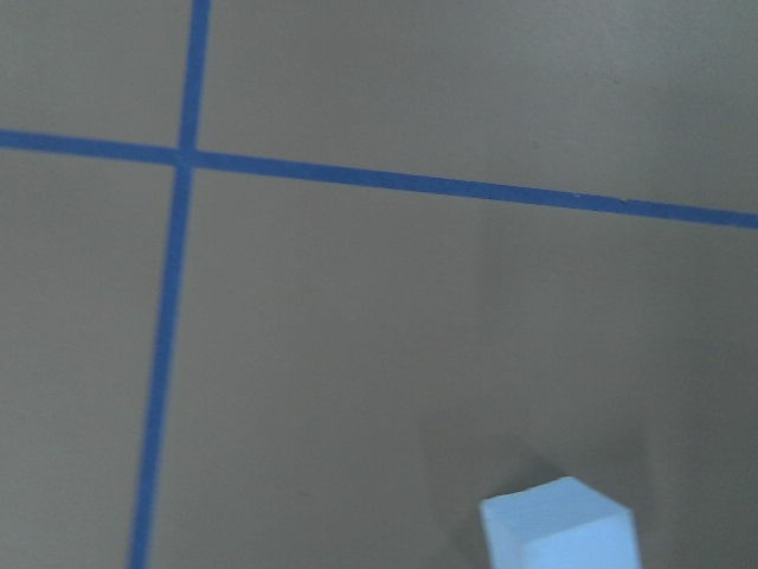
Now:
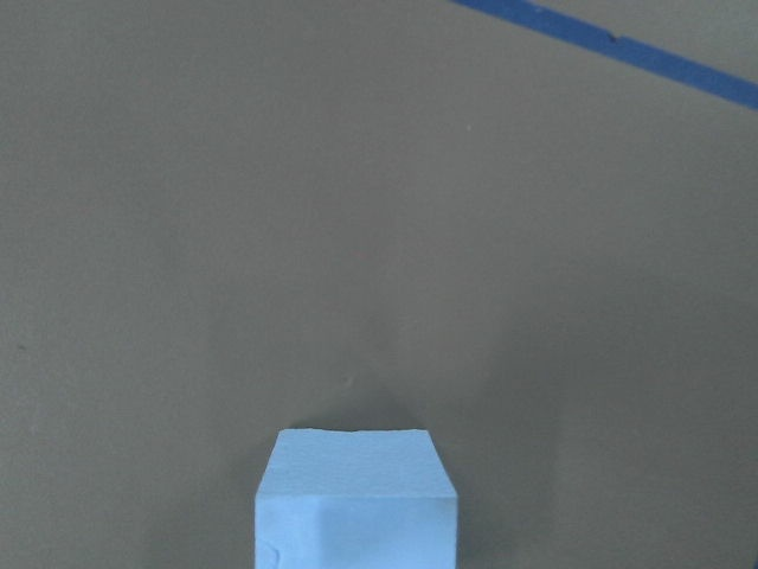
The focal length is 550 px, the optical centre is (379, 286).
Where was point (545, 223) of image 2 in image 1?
[653, 311]
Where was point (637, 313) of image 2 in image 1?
[723, 345]
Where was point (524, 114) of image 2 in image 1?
[619, 252]
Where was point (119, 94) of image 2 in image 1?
[386, 320]
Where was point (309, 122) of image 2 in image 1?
[502, 299]
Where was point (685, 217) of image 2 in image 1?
[727, 280]
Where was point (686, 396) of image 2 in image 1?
out of view
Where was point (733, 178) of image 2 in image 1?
[744, 248]
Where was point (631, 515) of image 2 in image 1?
out of view
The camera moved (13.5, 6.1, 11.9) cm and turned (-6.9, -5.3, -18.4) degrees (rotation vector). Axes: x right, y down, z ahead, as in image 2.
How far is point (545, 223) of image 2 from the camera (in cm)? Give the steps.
Same point in image 1: (653, 311)
Lens distortion: small
Without the rotation = (653, 311) rotated by (6.9, 5.3, 18.4) degrees = (704, 343)
Shift in x = 704 - 545 = 159 px
Pixels from centre = 704 - 379 = 325 px
Depth = (focal length * move right - pixels from centre * move ahead) / shift = (550 * 13.5 - 325 * 11.9) / 159 = (7425 - 3867.5) / 159 = 3557.5 / 159 = 22.4 cm
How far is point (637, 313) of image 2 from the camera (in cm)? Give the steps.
Same point in image 1: (723, 345)
Lens distortion: small
Without the rotation = (723, 345) rotated by (6.9, 5.3, 18.4) degrees = (762, 400)
Shift in x = 762 - 637 = 125 px
Pixels from centre = 762 - 379 = 383 px
Depth = (focal length * move right - pixels from centre * move ahead) / shift = (550 * 13.5 - 383 * 11.9) / 125 = (7425 - 4557.7) / 125 = 2867.3 / 125 = 22.9 cm
